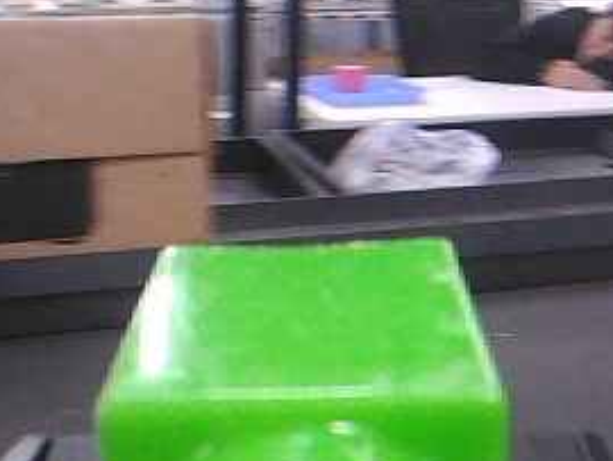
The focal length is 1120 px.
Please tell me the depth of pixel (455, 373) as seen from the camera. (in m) 0.095
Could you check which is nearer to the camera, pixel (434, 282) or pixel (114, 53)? pixel (434, 282)
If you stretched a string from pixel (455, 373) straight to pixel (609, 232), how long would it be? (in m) 1.054
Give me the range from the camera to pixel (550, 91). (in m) 2.494
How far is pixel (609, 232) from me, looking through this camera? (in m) 1.109
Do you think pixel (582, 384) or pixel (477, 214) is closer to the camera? pixel (582, 384)
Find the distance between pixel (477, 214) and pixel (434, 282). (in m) 1.215
